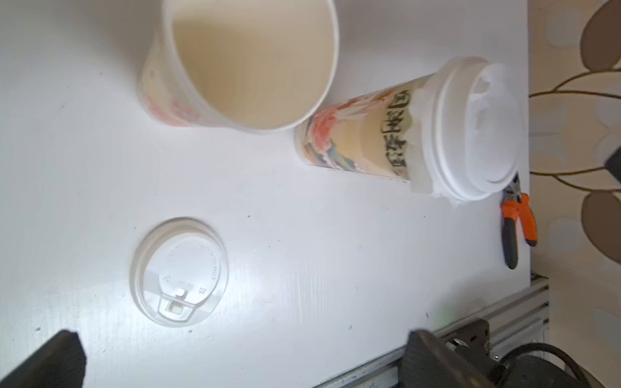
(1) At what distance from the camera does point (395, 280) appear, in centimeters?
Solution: 47.4
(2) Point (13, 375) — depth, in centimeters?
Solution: 6.7
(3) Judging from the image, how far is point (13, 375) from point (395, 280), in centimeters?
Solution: 44.6
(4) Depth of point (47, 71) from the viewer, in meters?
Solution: 0.211
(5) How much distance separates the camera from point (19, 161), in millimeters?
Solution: 207
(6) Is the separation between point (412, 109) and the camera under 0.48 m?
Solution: yes
